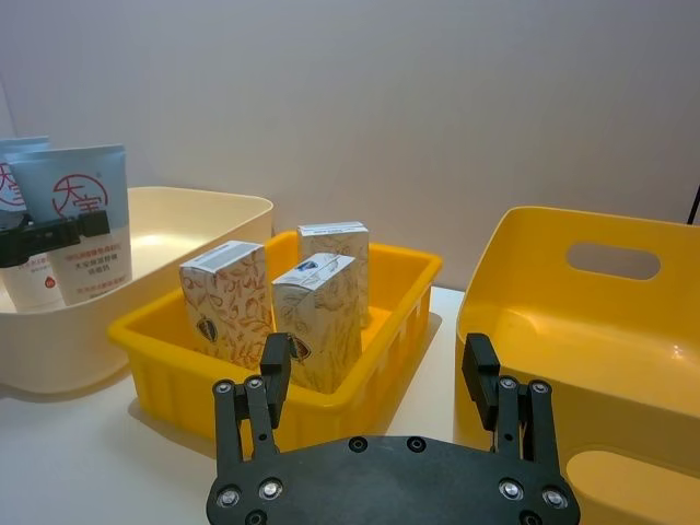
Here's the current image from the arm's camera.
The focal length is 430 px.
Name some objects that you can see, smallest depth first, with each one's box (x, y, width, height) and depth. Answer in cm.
yellow plastic basket: [109, 232, 333, 219], 27.5 cm
patterned cardboard box: [272, 254, 89, 140], 27.8 cm
cream plastic bin: [0, 187, 273, 207], 30.9 cm
patterned cardboard box: [180, 242, 92, 128], 31.1 cm
blue white squeeze tube: [8, 145, 123, 160], 32.9 cm
patterned cardboard box: [298, 222, 72, 104], 38.4 cm
yellow plastic basket: [455, 208, 245, 317], 39.3 cm
blue white squeeze tube: [0, 137, 63, 175], 39.4 cm

